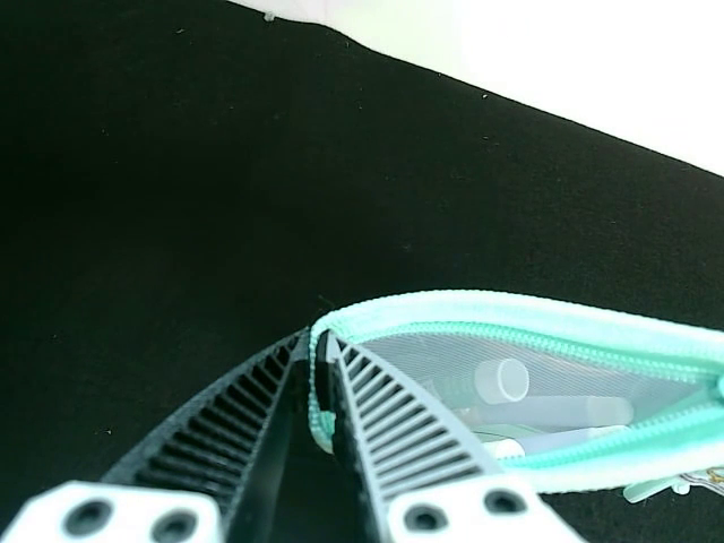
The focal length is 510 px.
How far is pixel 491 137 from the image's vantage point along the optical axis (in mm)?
306

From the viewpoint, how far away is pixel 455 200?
29.7 cm

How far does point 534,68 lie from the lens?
317 mm

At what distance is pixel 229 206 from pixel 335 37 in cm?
12.3

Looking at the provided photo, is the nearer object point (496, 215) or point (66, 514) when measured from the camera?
point (66, 514)

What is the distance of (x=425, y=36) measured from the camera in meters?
0.32

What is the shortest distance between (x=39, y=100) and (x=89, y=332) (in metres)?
0.14

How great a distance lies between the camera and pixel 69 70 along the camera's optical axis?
0.29 metres

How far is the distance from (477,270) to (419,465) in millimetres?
210

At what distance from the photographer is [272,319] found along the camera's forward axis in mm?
278

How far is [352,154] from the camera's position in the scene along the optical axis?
299 mm

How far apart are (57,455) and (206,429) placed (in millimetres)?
210

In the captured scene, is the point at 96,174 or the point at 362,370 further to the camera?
the point at 96,174

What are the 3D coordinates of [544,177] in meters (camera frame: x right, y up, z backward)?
(0.108, 0.055, -0.303)

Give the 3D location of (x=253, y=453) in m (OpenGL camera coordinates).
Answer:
(-0.020, -0.034, -0.094)

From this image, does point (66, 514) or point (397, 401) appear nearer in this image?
point (66, 514)

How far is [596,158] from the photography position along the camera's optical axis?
12.11 inches
